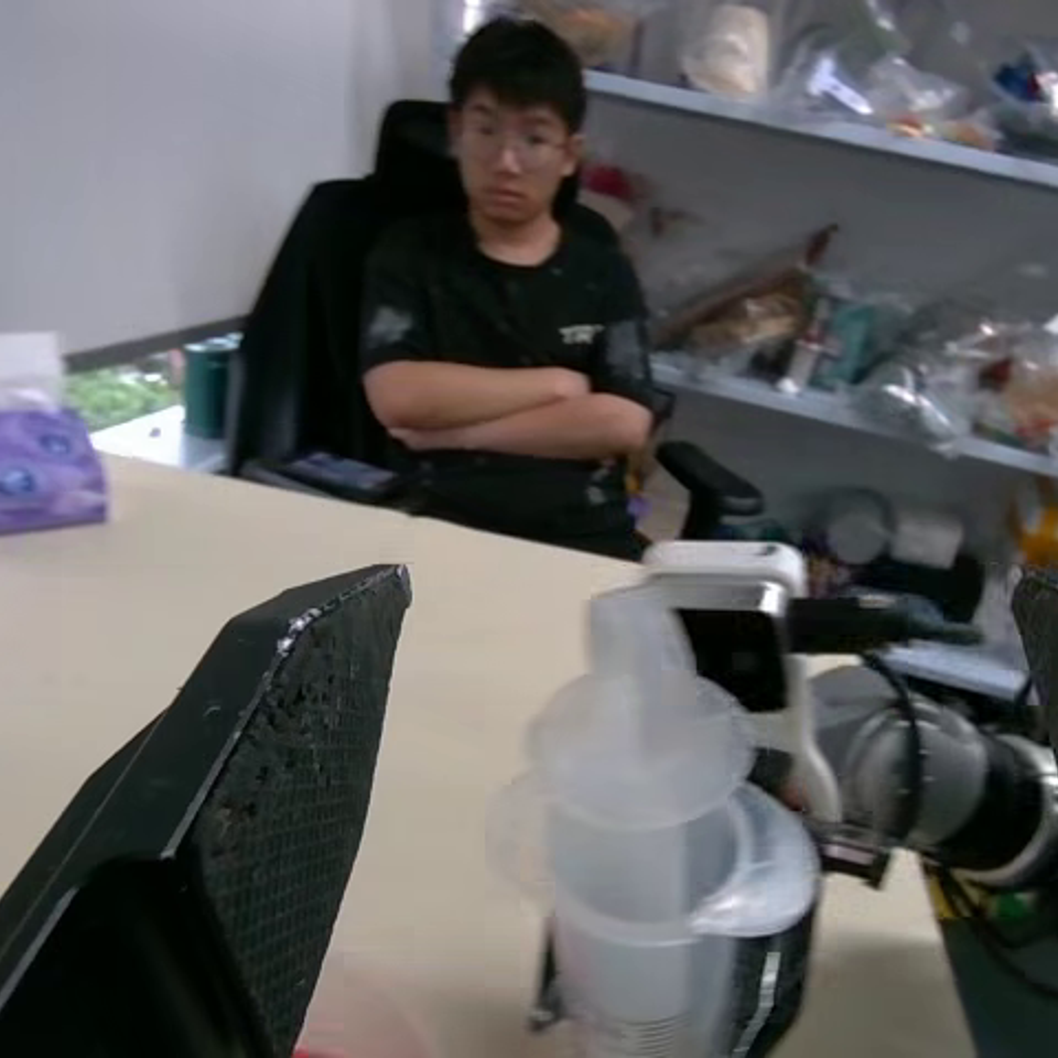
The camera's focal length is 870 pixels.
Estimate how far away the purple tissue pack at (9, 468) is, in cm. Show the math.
True size ≈ 8.3 cm
Edge pixels: (3, 413), (16, 531)
Size in the image = √((16 − 3)² + (531 − 413)²) = 119 px
Depth = focal length × true size / size in the image = 870 × 8.3 / 119 = 60.7 cm
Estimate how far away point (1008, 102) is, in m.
1.357
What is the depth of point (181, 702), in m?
0.067
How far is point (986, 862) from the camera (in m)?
0.360
